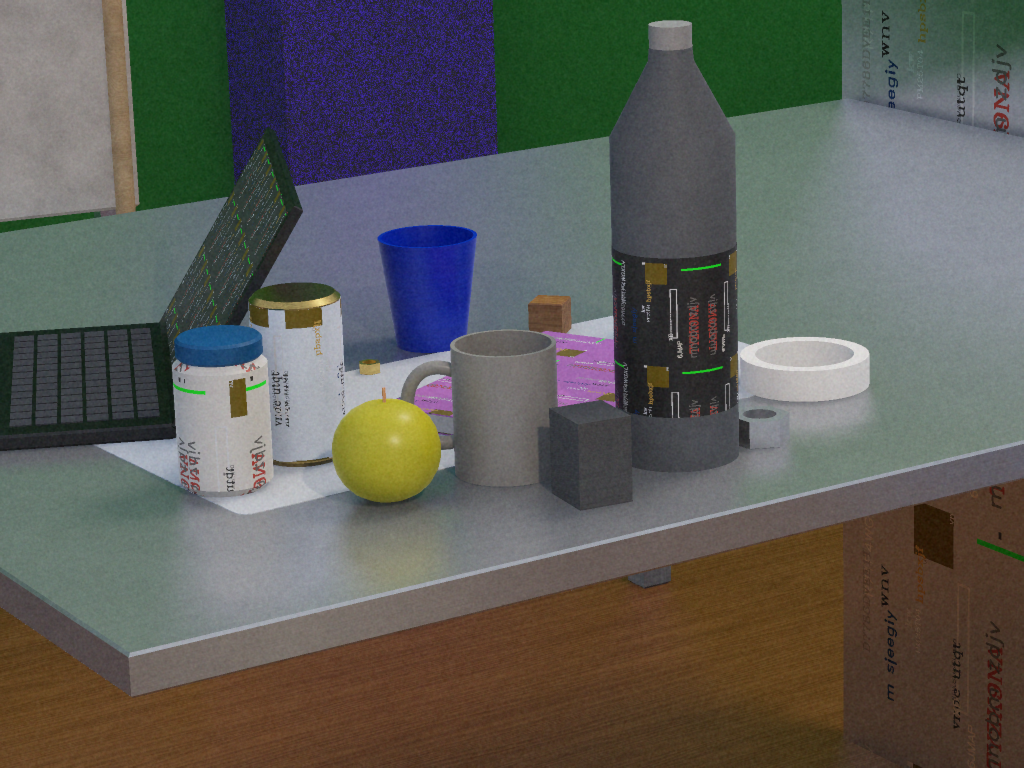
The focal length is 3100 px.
The bottle @ (675, 263) is less than 5 m from camera, true? yes
The nut @ (369, 367) vs point (343, 699), which is nearer the lens? the nut @ (369, 367)
How far is the can @ (302, 368) from where the picture was taken? 2.20 m
depth from camera for point (568, 334) 2.49 m
Which is closest to the camera between point (95, 372) and point (970, 173)? point (95, 372)
Between the bottle @ (675, 263) and the nut @ (369, 367), how far is it? 0.39 m
When you look at this photo, can you tell me which of the two, point (877, 0) or point (720, 249), is positioned farther away from the camera that took it? point (877, 0)
Would point (201, 329) be more than 4.3 m from the camera in this shot? no
